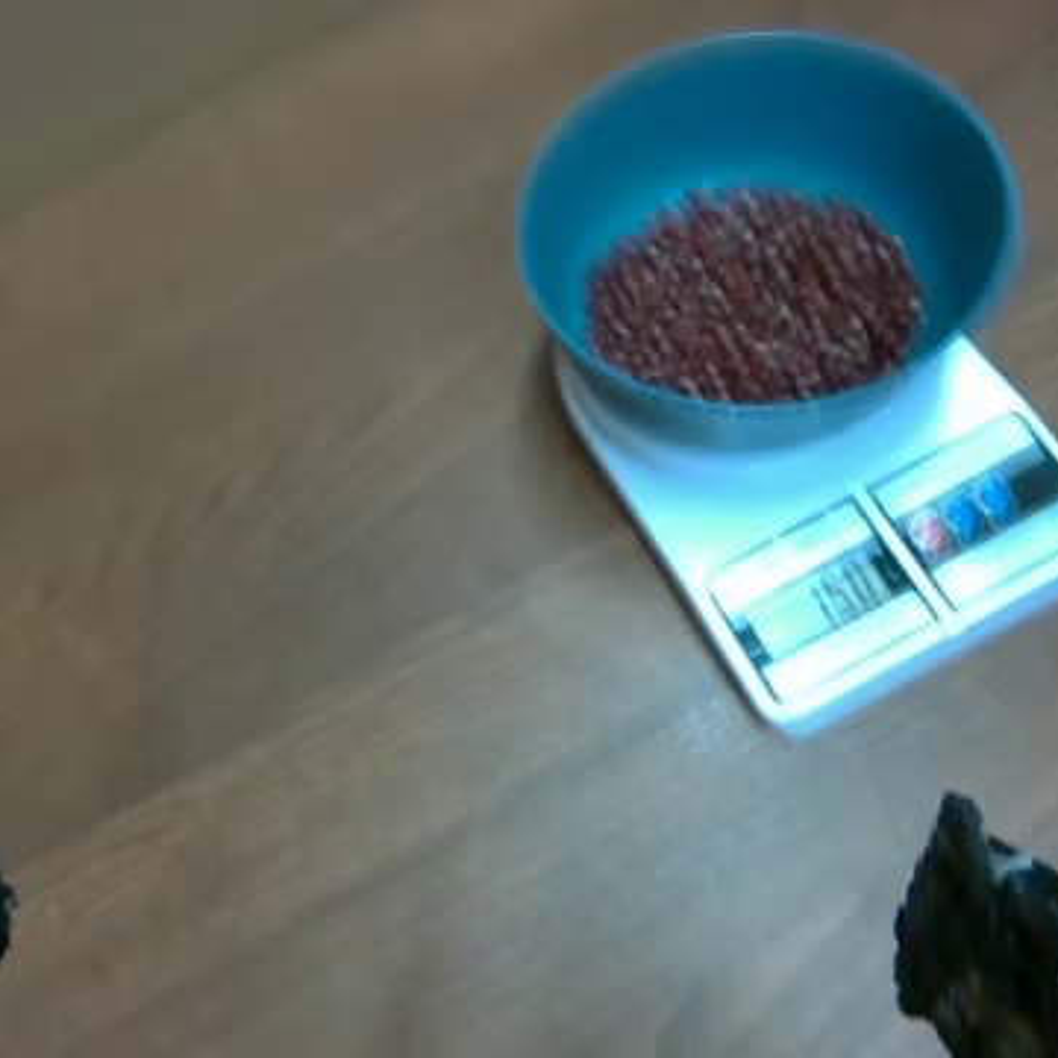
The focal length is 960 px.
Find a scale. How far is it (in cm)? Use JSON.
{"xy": [862, 545], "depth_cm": 36.2}
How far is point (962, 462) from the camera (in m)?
0.37
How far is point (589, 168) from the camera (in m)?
0.38
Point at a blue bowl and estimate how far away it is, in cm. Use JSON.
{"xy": [797, 113], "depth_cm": 38.0}
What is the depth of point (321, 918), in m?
0.36
